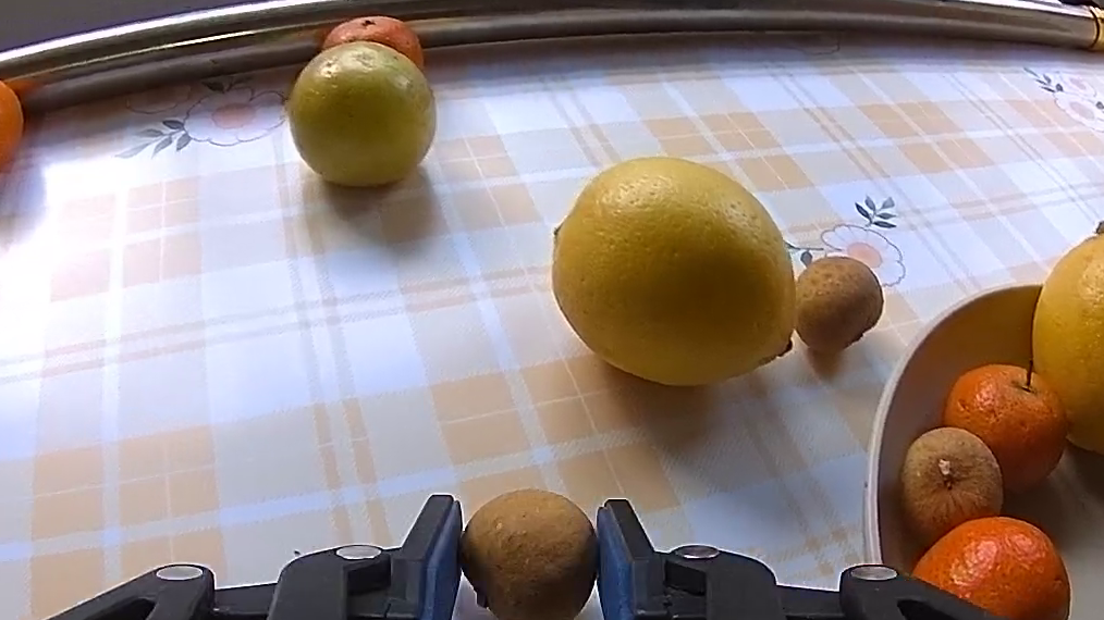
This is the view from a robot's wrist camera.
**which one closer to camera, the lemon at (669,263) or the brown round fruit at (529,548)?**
The brown round fruit.

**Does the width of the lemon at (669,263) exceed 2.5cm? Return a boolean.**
True

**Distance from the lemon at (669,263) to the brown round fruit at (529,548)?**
7.4cm.

